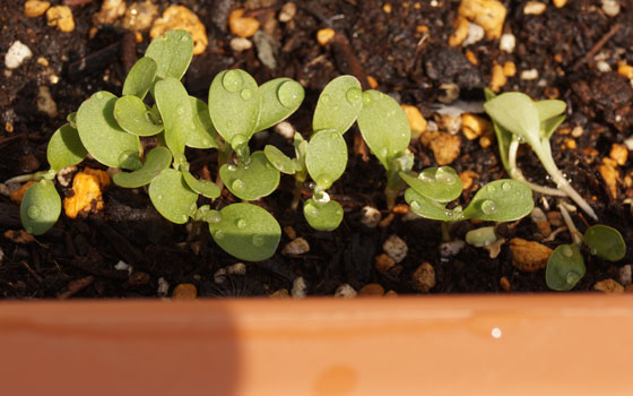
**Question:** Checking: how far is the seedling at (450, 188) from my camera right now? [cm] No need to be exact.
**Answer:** About 19 centimeters from the camera.

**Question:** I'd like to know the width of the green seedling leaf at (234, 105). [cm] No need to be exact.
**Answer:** I'd put it at 1 centimeter.

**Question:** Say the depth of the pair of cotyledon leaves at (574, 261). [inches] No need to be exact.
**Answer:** Depth: 8 inches.

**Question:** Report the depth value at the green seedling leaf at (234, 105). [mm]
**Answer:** Somewhere near 185 millimeters.

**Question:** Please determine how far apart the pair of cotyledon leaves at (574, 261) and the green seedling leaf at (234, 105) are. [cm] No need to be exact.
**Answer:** Around 7 centimeters, point to point.

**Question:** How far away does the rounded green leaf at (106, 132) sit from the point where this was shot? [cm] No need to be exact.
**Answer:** The depth is 19 centimeters.

